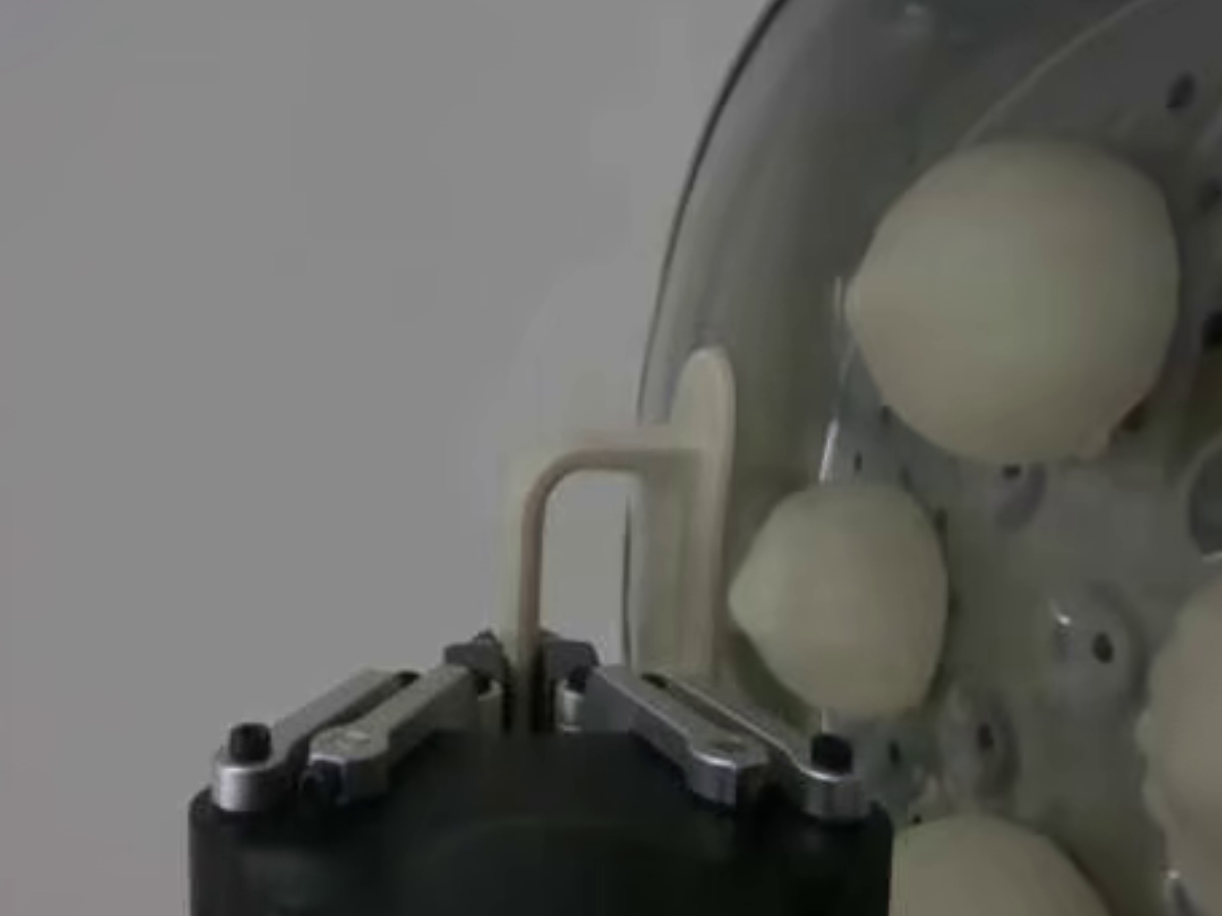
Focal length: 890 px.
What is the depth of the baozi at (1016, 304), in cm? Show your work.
Actual size ~ 7.5 cm
Opposite edges: (940, 449), (1096, 152)
Size in pixels = sqrt((1096 - 940)**2 + (449 - 152)**2) = 335 px
Depth = focal length * actual size / size in pixels = 890 * 7.5 / 335 = 19.9 cm
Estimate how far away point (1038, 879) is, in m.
0.214
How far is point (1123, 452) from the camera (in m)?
0.209
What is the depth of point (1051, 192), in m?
0.194
